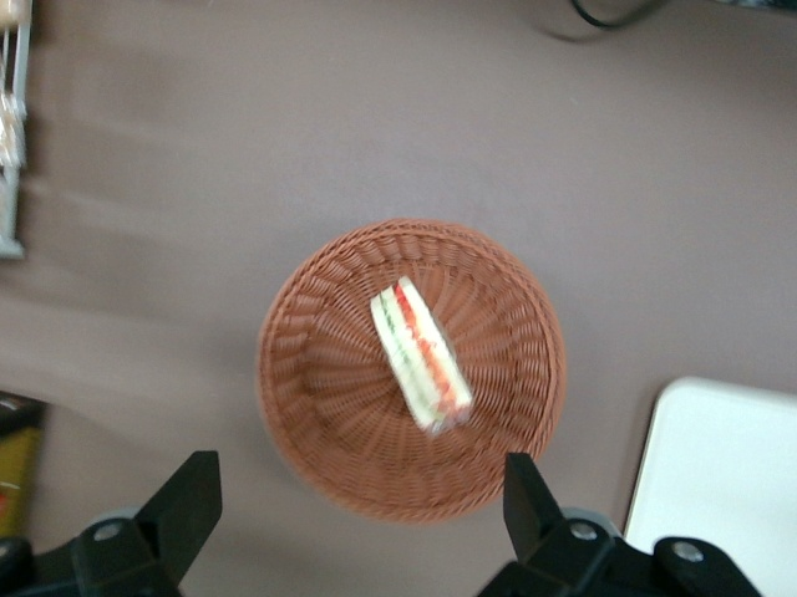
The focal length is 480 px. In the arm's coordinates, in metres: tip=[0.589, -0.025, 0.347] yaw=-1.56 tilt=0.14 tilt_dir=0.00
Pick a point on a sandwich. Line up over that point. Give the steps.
Sandwich: at (420, 353)
Where the gripper would land: (386, 354)
Error right in the image ≈ 0.029 m
Error up in the image ≈ 0.004 m
Image right, in the arm's axes = (cos(yaw), sin(yaw)) = (cos(-1.56), sin(-1.56)) = (0.011, -1.000)
Image up, in the arm's axes = (-sin(yaw), cos(yaw)) = (1.000, 0.011)
Move = error right × image right + error up × image up = 0.029 × (0.011, -1.000) + 0.004 × (1.000, 0.011) = (0.004, -0.029) m
New position = tip + move = (0.589, -0.025) + (0.004, -0.029) = (0.593, -0.054) m
Length of the move = √(0.004² + (-0.029)²) = 0.029 m
Already lined up (within 0.02 m)? 0.029 ≥ 0.02, so no
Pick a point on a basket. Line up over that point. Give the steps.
Basket: at (313, 398)
Where the gripper would land: (386, 354)
Error right in the image ≈ -0.079 m
Error up in the image ≈ -0.053 m
Image right, in the arm's axes = (cos(yaw), sin(yaw)) = (cos(-1.56), sin(-1.56)) = (0.011, -1.000)
Image up, in the arm's axes = (-sin(yaw), cos(yaw)) = (1.000, 0.011)
Move = error right × image right + error up × image up = -0.079 × (0.011, -1.000) + (-0.053) × (1.000, 0.011) = (-0.054, 0.078) m
New position = tip + move = (0.589, -0.025) + (-0.054, 0.078) = (0.535, 0.053) m
Length of the move = √((-0.054)² + 0.078²) = 0.095 m
Already lined up (within 0.02 m)? 0.095 ≥ 0.02, so no
